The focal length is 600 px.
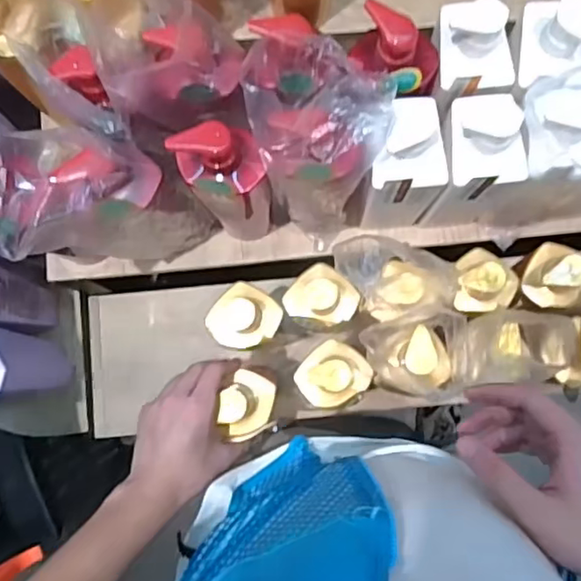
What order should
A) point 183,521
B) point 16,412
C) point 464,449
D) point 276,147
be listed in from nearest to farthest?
point 464,449
point 276,147
point 183,521
point 16,412

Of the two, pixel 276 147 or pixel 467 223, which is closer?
pixel 276 147

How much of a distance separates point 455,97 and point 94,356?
0.595 metres

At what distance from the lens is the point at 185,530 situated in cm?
56.2

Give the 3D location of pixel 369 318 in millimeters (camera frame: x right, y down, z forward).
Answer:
(88, 31, 659)

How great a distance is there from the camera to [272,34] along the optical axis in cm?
51.6

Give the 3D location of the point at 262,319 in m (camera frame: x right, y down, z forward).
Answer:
(-0.030, 0.031, 0.660)

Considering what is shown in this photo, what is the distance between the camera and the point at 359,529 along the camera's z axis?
34.5 centimetres

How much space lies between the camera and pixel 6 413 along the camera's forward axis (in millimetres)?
845

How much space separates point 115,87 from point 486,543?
1.475ft

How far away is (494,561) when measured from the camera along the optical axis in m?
0.364

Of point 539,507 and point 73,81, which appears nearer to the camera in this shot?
point 539,507

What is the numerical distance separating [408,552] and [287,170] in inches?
12.80

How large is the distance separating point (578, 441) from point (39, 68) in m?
0.500

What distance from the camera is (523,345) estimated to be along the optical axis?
0.623 m

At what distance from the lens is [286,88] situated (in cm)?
55.0

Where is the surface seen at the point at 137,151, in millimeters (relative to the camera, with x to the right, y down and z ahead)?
(-136, -124, 548)

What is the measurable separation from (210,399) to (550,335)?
0.354 meters

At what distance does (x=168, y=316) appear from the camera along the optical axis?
861mm

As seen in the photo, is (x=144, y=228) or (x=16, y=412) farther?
(x=16, y=412)

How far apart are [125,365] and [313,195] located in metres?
0.434

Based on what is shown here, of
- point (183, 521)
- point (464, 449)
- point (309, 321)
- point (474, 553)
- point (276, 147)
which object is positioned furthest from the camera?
point (309, 321)

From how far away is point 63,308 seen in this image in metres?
0.875
